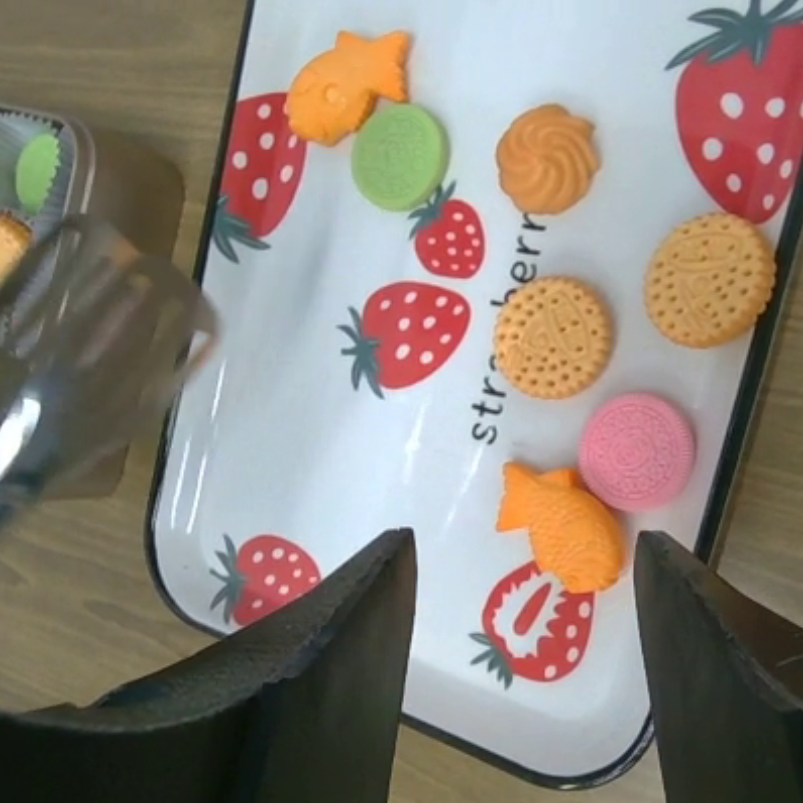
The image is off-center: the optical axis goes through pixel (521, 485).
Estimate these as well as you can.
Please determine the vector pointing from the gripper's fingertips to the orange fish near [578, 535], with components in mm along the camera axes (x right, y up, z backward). [22, -2, -144]
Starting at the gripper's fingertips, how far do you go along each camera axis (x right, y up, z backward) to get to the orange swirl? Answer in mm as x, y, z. [10, 144, -153]
